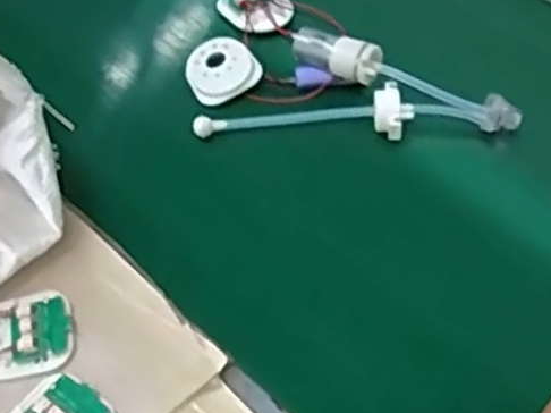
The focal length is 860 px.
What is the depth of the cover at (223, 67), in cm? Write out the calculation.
Edges: (189, 89), (252, 52)
Physical size ≈ 5.1 cm
Size in the image = √((252 − 189)² + (89 − 52)²) = 73 px
Distance from the camera = focal length × physical size / size in the image = 860 × 5.1 / 73 = 60.1 cm
